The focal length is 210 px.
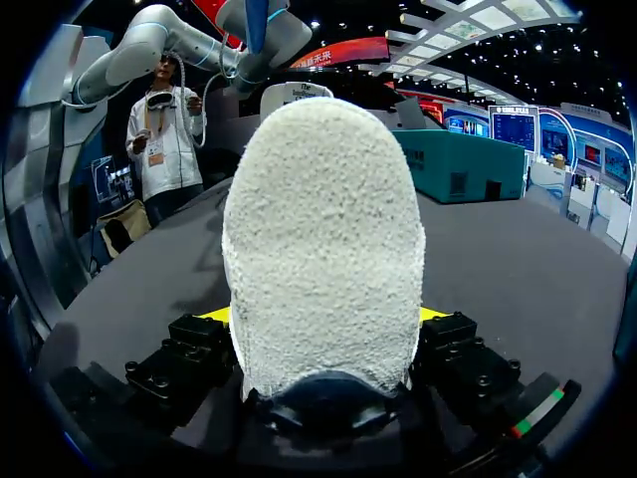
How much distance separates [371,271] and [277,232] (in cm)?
2.8

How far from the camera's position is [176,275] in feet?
0.661

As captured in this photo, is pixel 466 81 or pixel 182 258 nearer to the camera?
pixel 182 258

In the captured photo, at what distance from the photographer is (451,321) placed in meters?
0.069

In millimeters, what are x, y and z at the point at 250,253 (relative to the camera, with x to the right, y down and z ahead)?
(-21, 7, 58)

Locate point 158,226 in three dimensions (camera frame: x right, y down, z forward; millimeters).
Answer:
(-364, -6, 364)

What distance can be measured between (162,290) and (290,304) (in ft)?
0.687

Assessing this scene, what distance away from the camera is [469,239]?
0.230m

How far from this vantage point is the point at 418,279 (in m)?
0.062

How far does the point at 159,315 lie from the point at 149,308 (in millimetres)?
22

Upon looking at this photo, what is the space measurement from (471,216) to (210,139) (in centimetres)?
279.9

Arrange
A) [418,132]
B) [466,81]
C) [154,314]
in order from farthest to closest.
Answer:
[466,81]
[418,132]
[154,314]

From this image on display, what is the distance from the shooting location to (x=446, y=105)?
15.076 ft

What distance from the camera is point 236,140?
2299 mm

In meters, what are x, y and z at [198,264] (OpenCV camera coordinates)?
(-0.151, 0.043, 0.223)

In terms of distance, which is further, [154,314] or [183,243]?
[183,243]

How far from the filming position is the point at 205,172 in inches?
92.88

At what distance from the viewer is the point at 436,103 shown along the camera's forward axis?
186.89 inches

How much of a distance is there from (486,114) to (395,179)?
7.438 m

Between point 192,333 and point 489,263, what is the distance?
0.851ft

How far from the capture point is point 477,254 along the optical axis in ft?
0.644

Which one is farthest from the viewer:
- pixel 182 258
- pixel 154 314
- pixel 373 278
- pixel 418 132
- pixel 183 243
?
pixel 418 132

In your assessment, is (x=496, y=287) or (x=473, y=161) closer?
(x=496, y=287)
